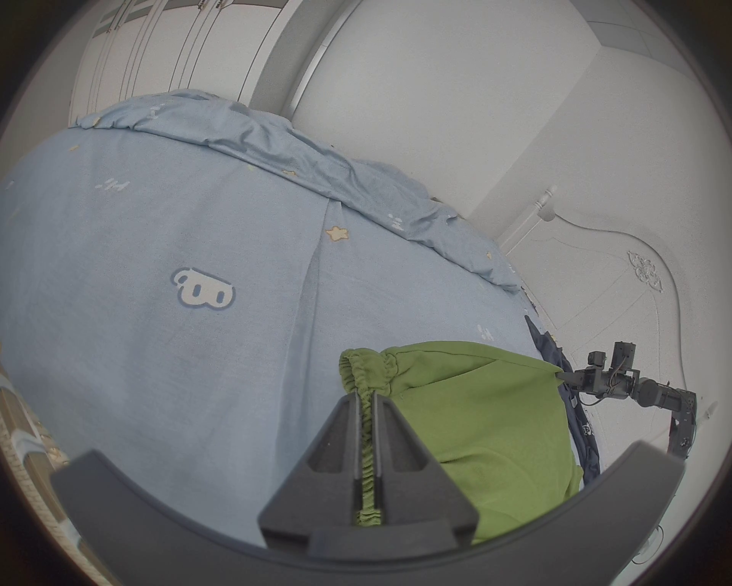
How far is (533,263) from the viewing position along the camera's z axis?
0.888m

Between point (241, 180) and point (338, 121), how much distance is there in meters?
1.180

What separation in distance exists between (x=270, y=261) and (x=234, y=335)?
0.084 meters

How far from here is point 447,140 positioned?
1.097 meters

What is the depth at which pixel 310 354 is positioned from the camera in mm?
139

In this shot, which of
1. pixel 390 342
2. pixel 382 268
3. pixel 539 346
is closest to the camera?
pixel 390 342

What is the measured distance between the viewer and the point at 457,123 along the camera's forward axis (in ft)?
3.308

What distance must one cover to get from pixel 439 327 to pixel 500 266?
0.519 meters

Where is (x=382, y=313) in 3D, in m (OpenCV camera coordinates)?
(0.018, 0.021, 0.213)

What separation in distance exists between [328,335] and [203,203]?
210mm

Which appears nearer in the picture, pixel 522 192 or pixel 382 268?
pixel 382 268

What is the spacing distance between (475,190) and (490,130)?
48.3 cm

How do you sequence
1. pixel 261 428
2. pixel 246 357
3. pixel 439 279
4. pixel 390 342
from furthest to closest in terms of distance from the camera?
pixel 439 279, pixel 390 342, pixel 246 357, pixel 261 428

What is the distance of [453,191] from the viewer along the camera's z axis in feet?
4.487

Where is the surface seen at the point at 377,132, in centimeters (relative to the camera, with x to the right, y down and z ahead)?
(7.4, -103.7, 106.2)

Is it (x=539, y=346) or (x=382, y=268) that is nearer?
(x=382, y=268)

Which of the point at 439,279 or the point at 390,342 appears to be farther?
the point at 439,279

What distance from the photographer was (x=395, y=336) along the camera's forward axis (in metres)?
0.200

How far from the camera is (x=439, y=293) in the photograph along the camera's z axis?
1.052 ft

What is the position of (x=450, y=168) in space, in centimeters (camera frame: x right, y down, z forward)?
(62.2, -91.9, 123.9)

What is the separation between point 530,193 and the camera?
1008 millimetres

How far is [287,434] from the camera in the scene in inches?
3.78

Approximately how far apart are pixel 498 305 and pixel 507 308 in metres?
0.070
